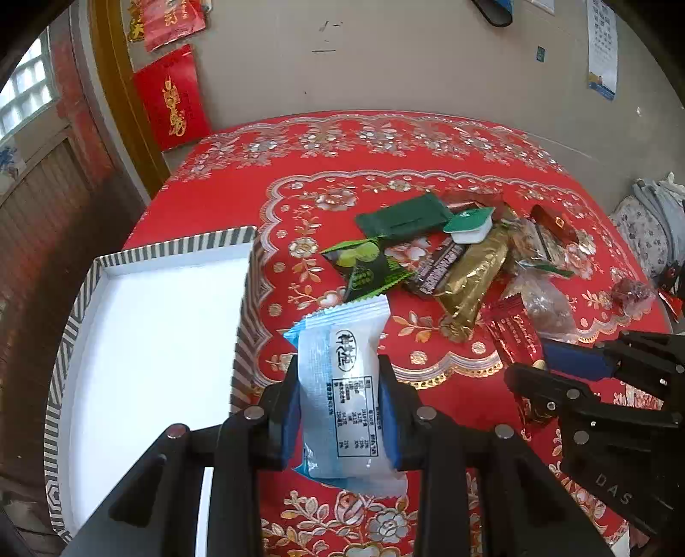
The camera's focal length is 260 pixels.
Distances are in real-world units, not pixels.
| Euclidean distance point column 376, row 217 to point column 326, row 277 | 83 mm. |
| distance camera to point column 376, row 217 | 254 mm. |
| measured distance point column 298, row 234 to point column 250, row 174 | 166 mm. |
